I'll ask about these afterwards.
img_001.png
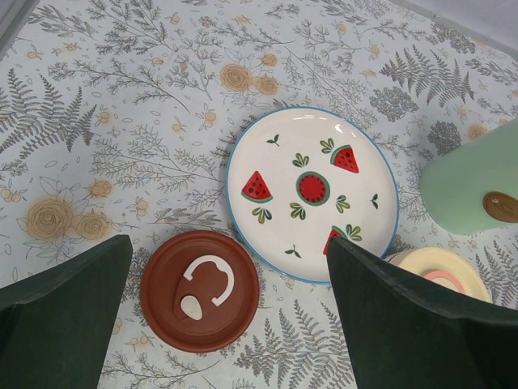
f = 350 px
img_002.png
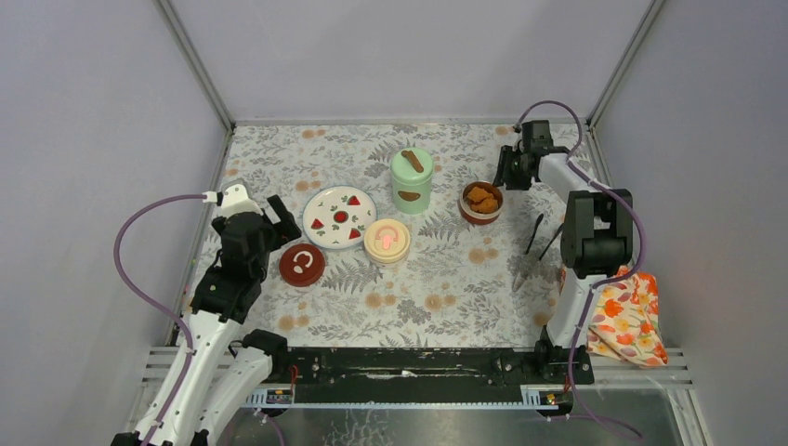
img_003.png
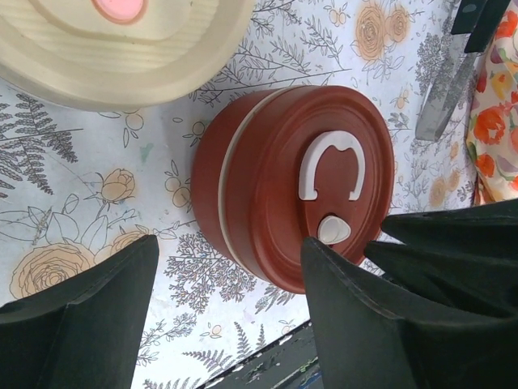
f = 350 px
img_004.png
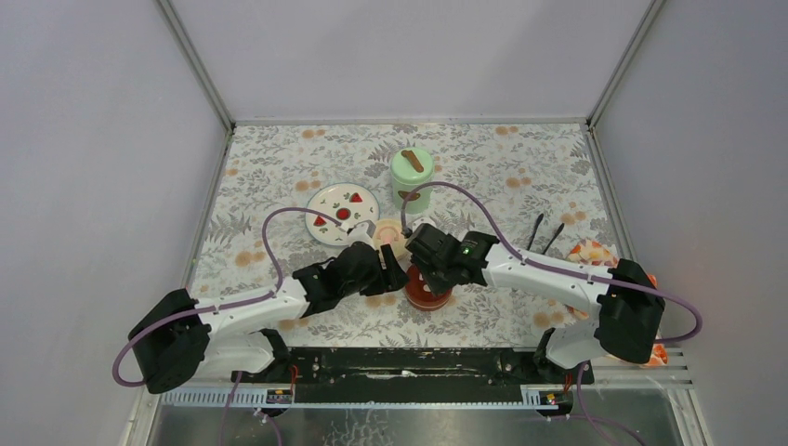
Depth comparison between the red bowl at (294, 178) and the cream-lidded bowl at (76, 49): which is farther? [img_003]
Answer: the red bowl
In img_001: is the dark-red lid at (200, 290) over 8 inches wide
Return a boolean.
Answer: false
